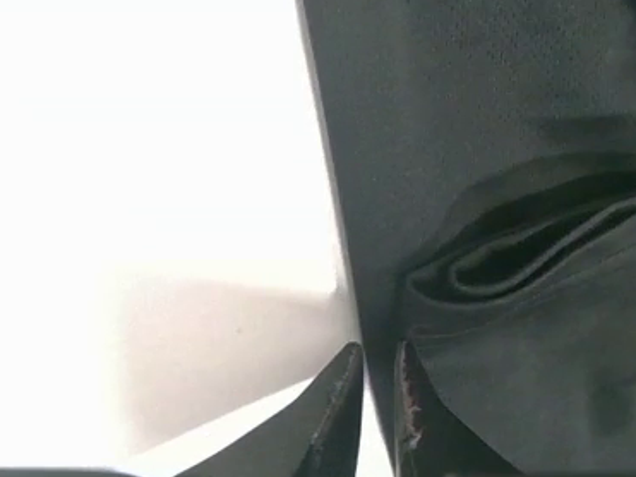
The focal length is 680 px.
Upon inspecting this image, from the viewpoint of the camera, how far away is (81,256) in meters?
0.118

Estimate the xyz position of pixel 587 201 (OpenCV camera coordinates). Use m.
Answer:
(0.065, -0.009, 0.157)

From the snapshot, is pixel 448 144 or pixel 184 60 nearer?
pixel 184 60

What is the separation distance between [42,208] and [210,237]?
28 mm

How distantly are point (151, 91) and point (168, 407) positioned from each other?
0.060m

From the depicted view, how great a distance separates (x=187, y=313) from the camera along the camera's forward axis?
130 millimetres

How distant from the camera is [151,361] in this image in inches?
5.11

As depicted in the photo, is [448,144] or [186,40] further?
[448,144]

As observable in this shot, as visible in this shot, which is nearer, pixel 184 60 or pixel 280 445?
pixel 280 445

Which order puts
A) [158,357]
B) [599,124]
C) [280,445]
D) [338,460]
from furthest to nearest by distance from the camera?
1. [599,124]
2. [158,357]
3. [338,460]
4. [280,445]

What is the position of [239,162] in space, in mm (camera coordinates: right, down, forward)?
(-14, -13, 124)

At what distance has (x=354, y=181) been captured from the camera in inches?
5.17

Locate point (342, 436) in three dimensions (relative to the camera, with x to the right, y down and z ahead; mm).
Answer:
(4, 34, 115)

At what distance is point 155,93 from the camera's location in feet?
0.376

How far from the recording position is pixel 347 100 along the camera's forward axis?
126 millimetres

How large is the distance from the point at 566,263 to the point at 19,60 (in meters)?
0.116

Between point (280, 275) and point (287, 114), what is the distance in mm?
32

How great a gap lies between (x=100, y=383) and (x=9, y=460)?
0.065 ft

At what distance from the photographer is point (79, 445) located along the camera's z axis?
0.422 ft

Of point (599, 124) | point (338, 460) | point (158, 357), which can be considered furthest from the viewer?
point (599, 124)

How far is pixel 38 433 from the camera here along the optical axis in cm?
12.4

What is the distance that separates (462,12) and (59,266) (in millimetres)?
86

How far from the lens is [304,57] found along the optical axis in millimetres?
123
